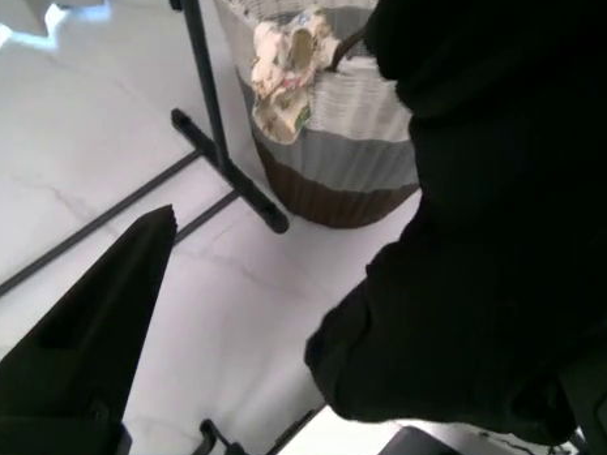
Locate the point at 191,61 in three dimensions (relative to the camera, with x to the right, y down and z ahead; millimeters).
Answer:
(-296, -438, 1116)

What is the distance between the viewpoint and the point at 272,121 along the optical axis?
0.587 metres

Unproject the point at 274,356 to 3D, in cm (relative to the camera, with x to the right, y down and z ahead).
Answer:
(-5.6, 25.1, 82.2)

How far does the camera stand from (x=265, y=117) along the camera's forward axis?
58.2cm

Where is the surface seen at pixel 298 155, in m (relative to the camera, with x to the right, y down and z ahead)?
(-0.009, -0.126, 0.744)

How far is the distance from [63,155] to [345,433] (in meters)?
0.858

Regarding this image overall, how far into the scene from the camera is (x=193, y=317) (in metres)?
0.842

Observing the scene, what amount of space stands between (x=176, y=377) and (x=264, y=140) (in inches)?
18.72

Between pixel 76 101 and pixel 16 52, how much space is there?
0.221 metres

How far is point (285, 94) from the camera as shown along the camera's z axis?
54.6 cm

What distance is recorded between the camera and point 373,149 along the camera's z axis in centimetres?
67.8

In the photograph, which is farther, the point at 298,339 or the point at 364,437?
the point at 298,339

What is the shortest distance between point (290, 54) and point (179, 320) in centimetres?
56.4

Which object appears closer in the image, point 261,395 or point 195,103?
point 261,395

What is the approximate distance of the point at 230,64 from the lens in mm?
1122

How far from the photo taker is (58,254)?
86.8 centimetres

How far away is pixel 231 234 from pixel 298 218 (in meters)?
0.150

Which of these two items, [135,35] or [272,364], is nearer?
[272,364]

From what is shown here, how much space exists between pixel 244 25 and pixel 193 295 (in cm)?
52.3

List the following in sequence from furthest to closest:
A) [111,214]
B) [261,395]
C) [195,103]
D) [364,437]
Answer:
[195,103] > [111,214] > [261,395] > [364,437]

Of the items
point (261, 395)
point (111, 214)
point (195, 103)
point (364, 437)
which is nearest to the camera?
point (364, 437)

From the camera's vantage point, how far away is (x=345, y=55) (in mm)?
537

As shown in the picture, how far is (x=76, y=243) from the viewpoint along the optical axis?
34.77 inches
